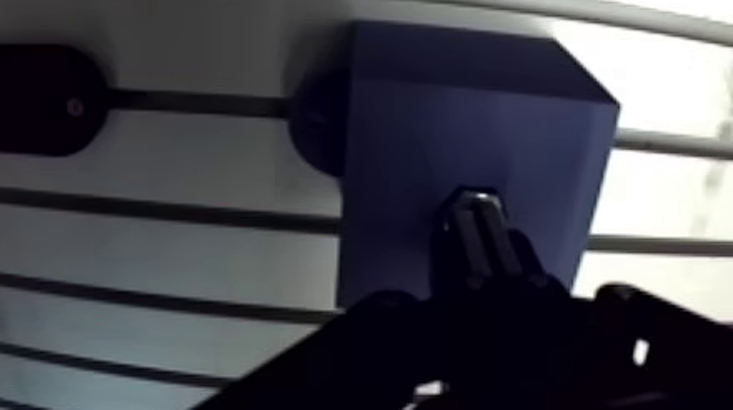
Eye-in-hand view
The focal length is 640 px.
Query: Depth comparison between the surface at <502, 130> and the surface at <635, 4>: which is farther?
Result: the surface at <635, 4>
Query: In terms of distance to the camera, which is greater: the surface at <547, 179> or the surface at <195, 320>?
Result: the surface at <195, 320>
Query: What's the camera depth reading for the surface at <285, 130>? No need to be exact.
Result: approx. 10 inches
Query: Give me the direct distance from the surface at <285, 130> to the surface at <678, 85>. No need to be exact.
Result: approx. 6 inches
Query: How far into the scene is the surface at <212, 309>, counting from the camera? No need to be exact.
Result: approx. 11 inches
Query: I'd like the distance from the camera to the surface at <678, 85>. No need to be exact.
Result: approx. 9 inches
